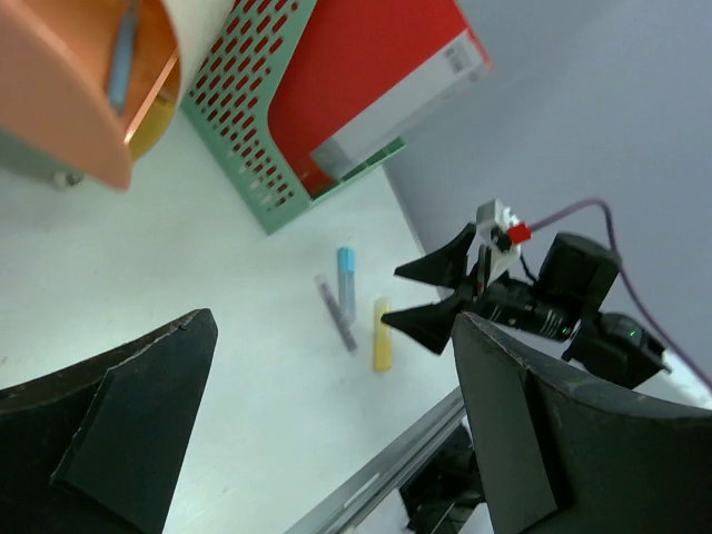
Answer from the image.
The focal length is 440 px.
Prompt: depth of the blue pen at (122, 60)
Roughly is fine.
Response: 0.28 metres

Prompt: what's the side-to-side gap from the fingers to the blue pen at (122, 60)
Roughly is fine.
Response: left by 0.14 metres

